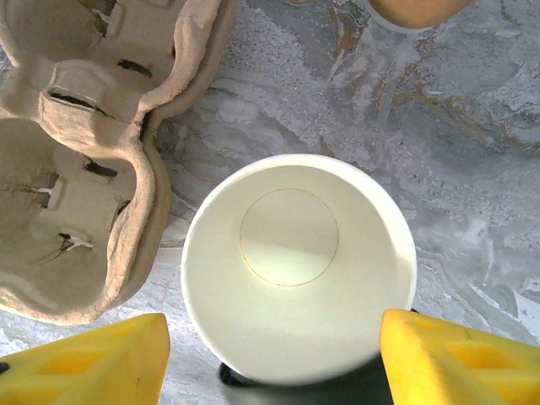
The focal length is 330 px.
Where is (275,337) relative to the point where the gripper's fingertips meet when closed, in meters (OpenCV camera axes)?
(0.001, 0.023, 0.049)

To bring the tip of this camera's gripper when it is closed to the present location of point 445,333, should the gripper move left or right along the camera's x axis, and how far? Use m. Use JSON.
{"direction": "right", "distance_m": 0.038}

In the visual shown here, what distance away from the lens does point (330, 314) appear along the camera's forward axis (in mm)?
153

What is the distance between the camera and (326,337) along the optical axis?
13.9 cm

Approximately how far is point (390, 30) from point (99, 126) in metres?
0.179

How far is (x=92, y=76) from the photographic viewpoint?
15.3cm

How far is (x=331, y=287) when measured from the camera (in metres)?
0.172

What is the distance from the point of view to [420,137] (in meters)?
0.209

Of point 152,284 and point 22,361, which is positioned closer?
point 22,361

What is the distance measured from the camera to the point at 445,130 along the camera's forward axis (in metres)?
0.209

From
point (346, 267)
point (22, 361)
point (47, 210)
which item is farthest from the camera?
point (47, 210)

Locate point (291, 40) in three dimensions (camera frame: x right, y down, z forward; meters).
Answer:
(0.013, -0.102, 0.207)

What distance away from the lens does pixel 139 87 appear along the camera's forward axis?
0.536 ft

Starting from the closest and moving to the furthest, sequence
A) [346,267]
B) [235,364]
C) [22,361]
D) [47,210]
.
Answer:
[22,361], [235,364], [346,267], [47,210]

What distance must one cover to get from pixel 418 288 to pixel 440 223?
0.147ft

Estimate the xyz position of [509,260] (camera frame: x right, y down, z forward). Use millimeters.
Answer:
(155, 37, 212)

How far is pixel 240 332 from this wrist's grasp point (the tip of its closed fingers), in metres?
0.049

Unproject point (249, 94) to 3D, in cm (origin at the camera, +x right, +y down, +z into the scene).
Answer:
(-1.4, -6.9, 20.9)

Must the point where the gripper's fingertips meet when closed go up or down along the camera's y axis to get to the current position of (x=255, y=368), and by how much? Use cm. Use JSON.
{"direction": "down", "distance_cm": 2.7}

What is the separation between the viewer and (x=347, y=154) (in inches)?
8.27

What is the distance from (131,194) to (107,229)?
2.5cm

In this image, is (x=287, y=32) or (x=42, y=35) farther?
(x=287, y=32)

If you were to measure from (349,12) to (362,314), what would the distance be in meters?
0.180

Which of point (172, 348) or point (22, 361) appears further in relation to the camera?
point (172, 348)

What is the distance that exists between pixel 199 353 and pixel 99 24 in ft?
0.694

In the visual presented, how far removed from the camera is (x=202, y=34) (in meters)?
0.150

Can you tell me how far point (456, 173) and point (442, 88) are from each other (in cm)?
5.5
